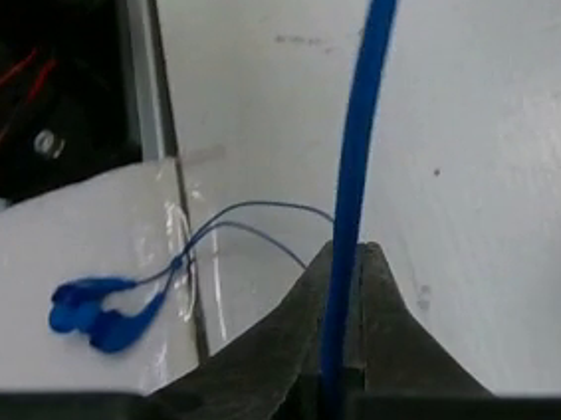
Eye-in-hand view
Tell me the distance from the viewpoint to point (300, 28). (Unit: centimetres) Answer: The distance from the camera to point (300, 28) is 33.6 cm.
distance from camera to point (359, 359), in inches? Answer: Point (359, 359) has a depth from the camera of 3.5 in.
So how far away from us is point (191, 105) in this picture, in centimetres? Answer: Relative to the camera, point (191, 105) sits at a depth of 34.4 cm.
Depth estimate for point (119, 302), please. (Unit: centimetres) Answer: Point (119, 302) appears at a camera distance of 31.5 cm.
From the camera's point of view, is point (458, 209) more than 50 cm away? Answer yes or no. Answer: No
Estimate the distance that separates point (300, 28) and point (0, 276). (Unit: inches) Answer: The vector from point (300, 28) to point (0, 276) has a length of 6.4 in.
